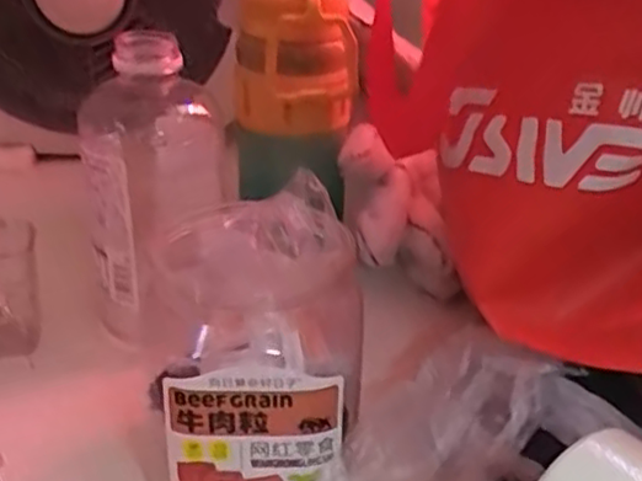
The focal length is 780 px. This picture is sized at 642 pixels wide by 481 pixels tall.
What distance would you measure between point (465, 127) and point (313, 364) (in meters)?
0.135

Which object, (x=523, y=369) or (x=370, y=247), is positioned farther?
(x=370, y=247)

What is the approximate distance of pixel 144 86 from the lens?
0.468 m

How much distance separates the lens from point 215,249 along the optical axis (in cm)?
32.8

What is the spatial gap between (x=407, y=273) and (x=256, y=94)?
0.580 ft

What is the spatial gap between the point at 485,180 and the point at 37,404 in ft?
0.980

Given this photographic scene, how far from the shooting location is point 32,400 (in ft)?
1.560

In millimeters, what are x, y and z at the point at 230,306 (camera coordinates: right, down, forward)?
(-41, 30, 354)

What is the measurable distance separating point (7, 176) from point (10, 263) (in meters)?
0.336

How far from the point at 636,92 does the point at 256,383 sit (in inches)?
7.77

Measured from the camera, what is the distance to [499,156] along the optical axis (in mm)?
347

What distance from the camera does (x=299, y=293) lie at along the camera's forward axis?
1.146ft

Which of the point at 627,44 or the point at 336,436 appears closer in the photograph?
the point at 627,44

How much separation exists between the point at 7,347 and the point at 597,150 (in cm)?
38.2

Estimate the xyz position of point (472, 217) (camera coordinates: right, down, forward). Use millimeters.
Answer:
(71, -11, 365)

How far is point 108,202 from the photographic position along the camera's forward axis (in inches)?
18.32

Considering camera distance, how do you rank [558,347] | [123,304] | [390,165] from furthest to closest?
[390,165] → [123,304] → [558,347]

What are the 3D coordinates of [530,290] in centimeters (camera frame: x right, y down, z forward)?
(9.4, 2.3, 34.8)

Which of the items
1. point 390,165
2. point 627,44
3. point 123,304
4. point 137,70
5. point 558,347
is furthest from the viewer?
point 390,165

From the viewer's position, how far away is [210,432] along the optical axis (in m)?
0.360

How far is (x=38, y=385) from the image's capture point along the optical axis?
488 millimetres

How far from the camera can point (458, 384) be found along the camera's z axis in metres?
0.380

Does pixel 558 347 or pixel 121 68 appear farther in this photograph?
pixel 121 68
